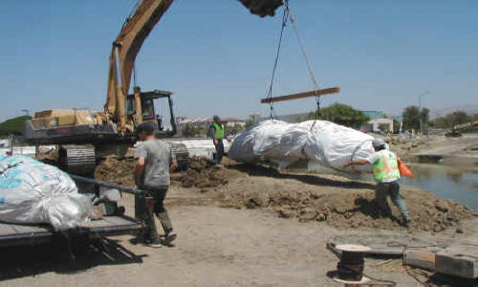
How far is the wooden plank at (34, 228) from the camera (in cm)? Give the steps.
Opposite edges: (16, 228), (50, 229)
True size: about 33.3 cm
Size in the image = sqrt((50 - 16)^2 + (229 - 228)^2) = 34 px
Focal length: about 440 px
Depth = focal length * true size / size in the image = 440 * 33.3 / 34 = 430.9 cm
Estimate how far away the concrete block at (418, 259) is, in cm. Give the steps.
Opposite edges: (403, 254), (434, 261)
True size: about 34.6 cm
Size in the image = sqrt((434 - 403)^2 + (261 - 254)^2) = 32 px
Depth = focal length * true size / size in the image = 440 * 34.6 / 32 = 475.8 cm
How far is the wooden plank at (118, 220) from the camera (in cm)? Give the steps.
Opposite edges: (103, 218), (134, 223)
True size: about 36.9 cm
Size in the image = sqrt((134 - 103)^2 + (223 - 218)^2) = 31 px
Depth = focal length * true size / size in the image = 440 * 36.9 / 31 = 523.7 cm
